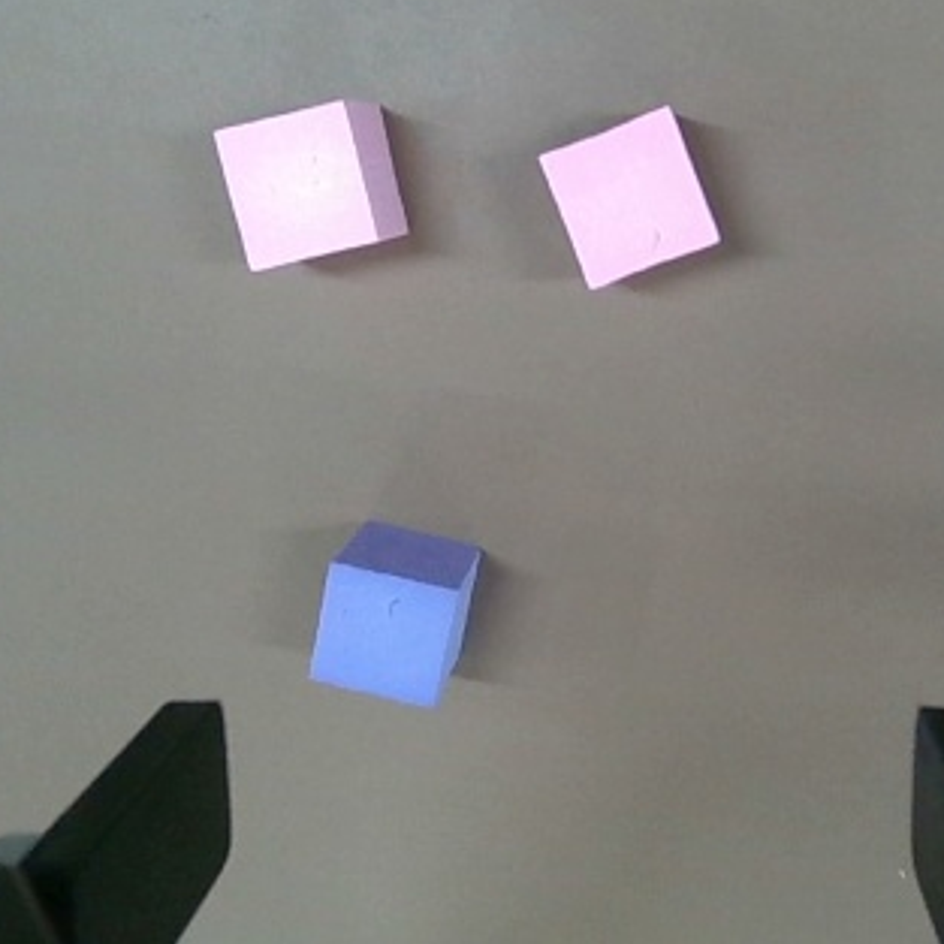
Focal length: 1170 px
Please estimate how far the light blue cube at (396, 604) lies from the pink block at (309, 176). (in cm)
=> 19.6 centimeters
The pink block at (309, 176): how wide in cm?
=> 7.2 centimeters
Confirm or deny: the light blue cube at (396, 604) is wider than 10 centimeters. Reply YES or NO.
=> NO
